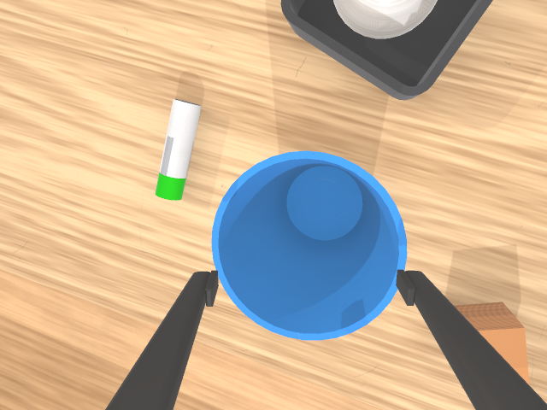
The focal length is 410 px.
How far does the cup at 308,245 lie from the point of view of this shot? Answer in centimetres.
26.3
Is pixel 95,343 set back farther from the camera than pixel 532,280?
Yes
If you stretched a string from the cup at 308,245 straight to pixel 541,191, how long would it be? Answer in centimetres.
14.3
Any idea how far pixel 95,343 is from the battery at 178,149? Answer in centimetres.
17.7
